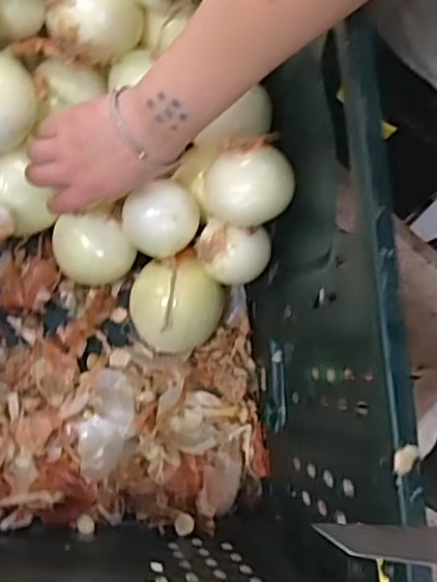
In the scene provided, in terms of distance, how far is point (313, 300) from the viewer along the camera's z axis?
455 mm

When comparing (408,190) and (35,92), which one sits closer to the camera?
(35,92)

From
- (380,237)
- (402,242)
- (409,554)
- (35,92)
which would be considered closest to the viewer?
(409,554)

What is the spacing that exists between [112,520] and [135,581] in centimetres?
11.5

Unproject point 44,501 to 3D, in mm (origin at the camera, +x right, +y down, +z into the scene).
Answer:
(-151, 180, 524)

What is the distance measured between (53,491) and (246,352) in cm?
21.7

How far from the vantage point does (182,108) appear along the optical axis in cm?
40.1

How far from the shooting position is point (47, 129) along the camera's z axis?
1.559 ft

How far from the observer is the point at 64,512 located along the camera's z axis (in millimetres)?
535

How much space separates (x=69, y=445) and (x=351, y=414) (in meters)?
0.268

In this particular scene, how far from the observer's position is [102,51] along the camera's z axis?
20.36 inches

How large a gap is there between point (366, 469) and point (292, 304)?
151 mm

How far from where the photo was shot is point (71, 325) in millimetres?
600

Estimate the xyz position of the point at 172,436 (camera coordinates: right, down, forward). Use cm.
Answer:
(-4.5, 13.1, 56.7)

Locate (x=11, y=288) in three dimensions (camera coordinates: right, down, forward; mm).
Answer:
(-209, -2, 595)

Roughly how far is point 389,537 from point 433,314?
52.3 centimetres

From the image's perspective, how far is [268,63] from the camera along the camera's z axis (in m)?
0.369

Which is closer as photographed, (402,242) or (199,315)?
(199,315)

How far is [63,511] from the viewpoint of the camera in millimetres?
535

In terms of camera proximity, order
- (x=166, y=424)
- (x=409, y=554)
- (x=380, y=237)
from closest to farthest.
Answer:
(x=409, y=554) < (x=380, y=237) < (x=166, y=424)

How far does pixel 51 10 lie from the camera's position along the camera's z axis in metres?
0.499

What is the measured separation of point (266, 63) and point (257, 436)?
0.340 metres
